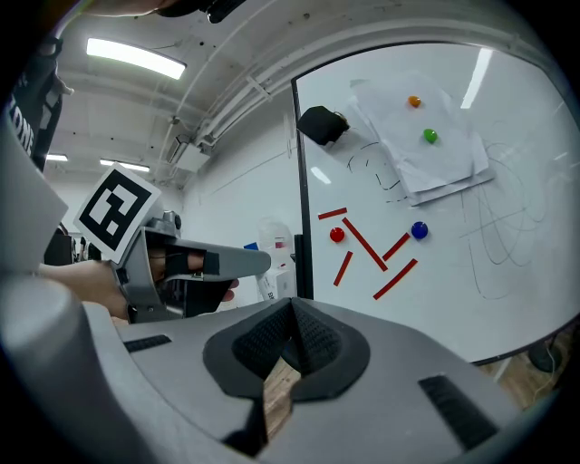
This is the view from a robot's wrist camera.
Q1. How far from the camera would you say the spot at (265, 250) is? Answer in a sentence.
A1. In camera coordinates, the spot at (265, 250) has a depth of 126.6 cm.

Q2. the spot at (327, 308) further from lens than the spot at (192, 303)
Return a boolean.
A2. false

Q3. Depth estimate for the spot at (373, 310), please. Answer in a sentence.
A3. Relative to the camera, the spot at (373, 310) sits at a depth of 22.6 cm.

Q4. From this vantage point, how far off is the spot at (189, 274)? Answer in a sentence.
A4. The spot at (189, 274) sits 10.2 cm from the camera.

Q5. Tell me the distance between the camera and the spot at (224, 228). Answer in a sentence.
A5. Measured from the camera, the spot at (224, 228) is 210.8 cm away.

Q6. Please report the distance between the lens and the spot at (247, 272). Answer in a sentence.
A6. Relative to the camera, the spot at (247, 272) sits at a depth of 13.4 cm.

